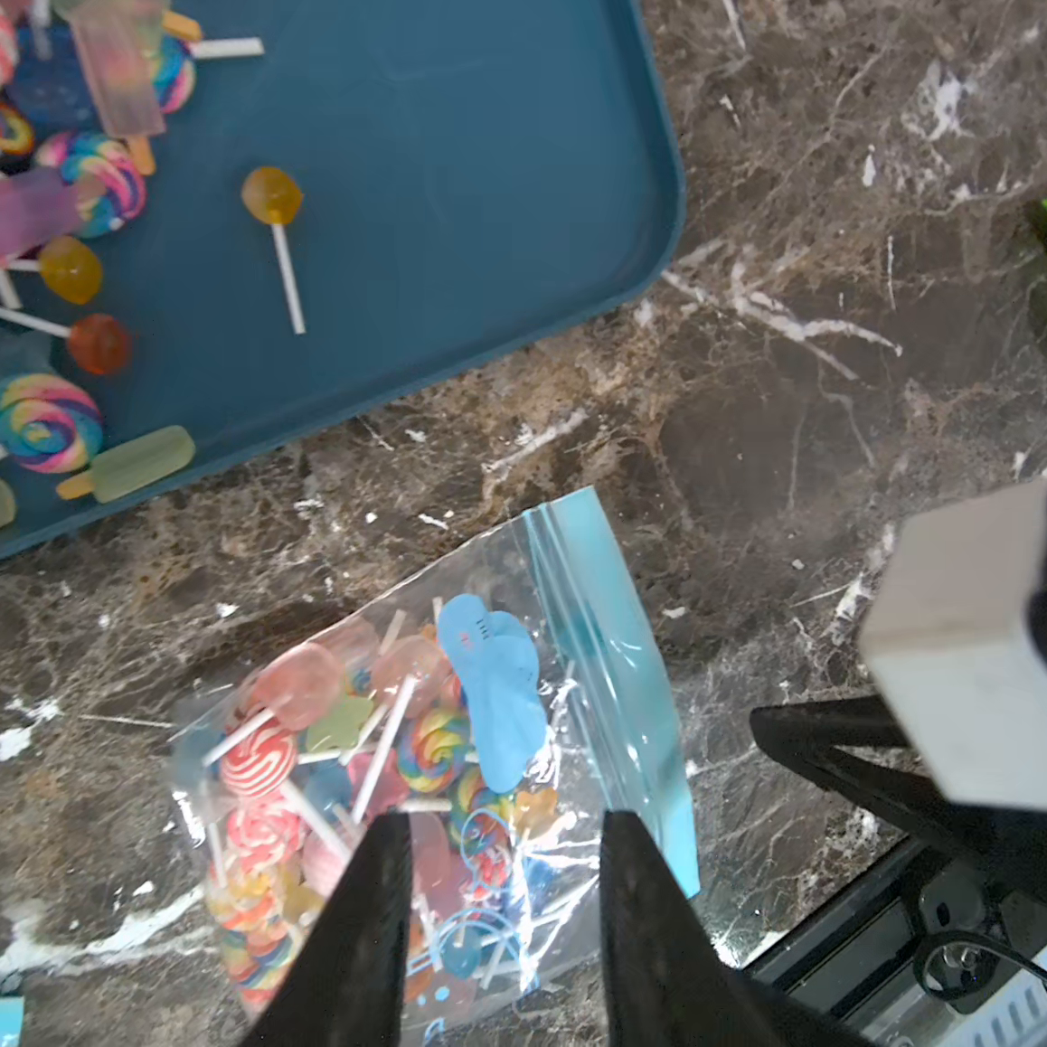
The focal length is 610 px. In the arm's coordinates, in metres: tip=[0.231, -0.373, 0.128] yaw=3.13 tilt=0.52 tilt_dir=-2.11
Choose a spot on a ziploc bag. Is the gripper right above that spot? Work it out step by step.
Ziploc bag: at (503, 664)
Spot straight below the gripper: (419, 674)
Error right in the image: about 0.024 m
Error up in the image: about 0.002 m
Image right, in the arm's axes = (cos(yaw), sin(yaw)) = (cos(3.13), sin(3.13)) = (-1.000, 0.012)
Image up, in the arm's axes = (-sin(yaw), cos(yaw)) = (-0.012, -1.000)
Move = error right * image right + error up * image up = 0.024 * (-1.000, 0.012) + 0.002 * (-0.012, -1.000) = (-0.024, -0.002) m
Target = tip + move = (0.231, -0.373) + (-0.024, -0.002) = (0.207, -0.375) m
Length of the move = sqrt((-0.024)^2 + (-0.002)^2) = 0.024 m
Lined up (within 0.02 m)? 0.024 >= 0.02, so no
